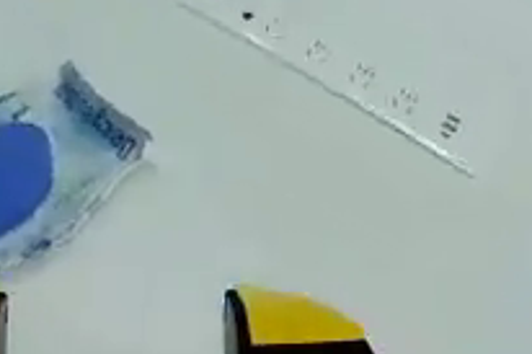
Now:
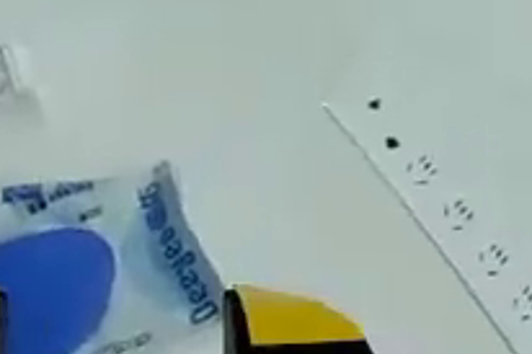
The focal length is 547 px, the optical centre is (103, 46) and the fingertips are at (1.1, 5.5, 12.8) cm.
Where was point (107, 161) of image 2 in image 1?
[24, 73]
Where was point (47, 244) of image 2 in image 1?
out of view
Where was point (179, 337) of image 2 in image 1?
[113, 174]
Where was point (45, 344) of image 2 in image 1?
[8, 212]
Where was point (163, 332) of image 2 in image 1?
[100, 173]
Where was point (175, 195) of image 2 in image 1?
[81, 80]
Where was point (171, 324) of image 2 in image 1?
[103, 165]
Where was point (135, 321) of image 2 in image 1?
[75, 172]
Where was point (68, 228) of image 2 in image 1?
[6, 126]
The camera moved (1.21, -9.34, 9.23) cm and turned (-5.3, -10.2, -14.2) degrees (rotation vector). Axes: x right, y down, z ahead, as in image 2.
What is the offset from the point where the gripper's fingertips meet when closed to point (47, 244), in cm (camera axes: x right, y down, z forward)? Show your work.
Same point in image 1: out of view, so can't triangulate
Estimated depth ≈ 29.2 cm
Right of the camera ≈ -3.2 cm
Down from the camera ≈ 11.1 cm
Offset = (right, down, depth) - fingertips = (-3.2, 11.1, 29.2) - (1.1, 5.5, 12.8) = (-4.3, 5.6, 16.4) cm
Between the fingers? no
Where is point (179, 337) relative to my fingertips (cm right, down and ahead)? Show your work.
Same point in image 1: (113, 174)
Lens distortion: too large to triangulate
Estimated depth ≈ 24.7 cm
Right of the camera ≈ 3.8 cm
Down from the camera ≈ 14.8 cm
Offset = (right, down, depth) - fingertips = (3.8, 14.8, 24.7) - (1.1, 5.5, 12.8) = (2.7, 9.3, 11.9) cm
Between the fingers? no
